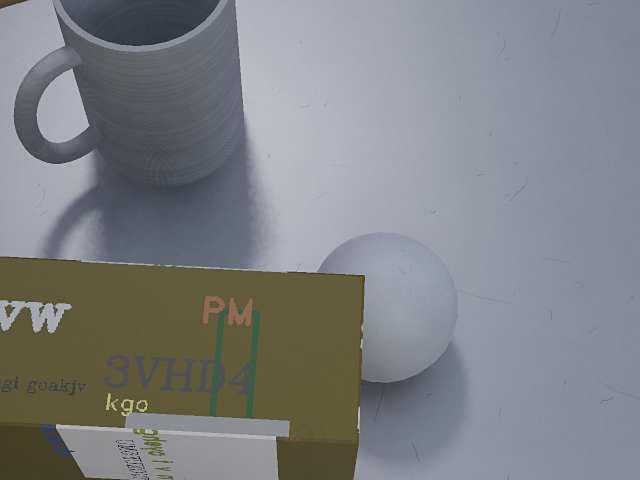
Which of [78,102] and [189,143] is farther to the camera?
[78,102]

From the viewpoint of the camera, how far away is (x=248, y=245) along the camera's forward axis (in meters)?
0.579

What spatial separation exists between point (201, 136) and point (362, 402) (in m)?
0.146

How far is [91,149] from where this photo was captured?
57.1 cm

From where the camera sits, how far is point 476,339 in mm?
559

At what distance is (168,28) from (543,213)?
0.210 m

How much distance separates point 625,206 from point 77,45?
27.7 cm

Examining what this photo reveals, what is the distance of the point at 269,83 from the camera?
621mm

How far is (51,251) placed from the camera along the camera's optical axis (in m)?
0.576

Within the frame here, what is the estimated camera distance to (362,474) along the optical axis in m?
0.529

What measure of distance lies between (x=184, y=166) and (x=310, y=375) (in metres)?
0.262

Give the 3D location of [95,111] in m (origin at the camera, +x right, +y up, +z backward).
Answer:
(-0.104, 0.060, -0.551)

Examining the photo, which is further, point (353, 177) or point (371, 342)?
point (353, 177)

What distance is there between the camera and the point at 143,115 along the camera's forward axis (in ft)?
1.753

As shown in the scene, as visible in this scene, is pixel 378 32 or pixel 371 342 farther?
pixel 378 32

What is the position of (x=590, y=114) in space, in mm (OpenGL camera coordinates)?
(140, 65, -616)

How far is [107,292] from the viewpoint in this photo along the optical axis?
0.346 metres
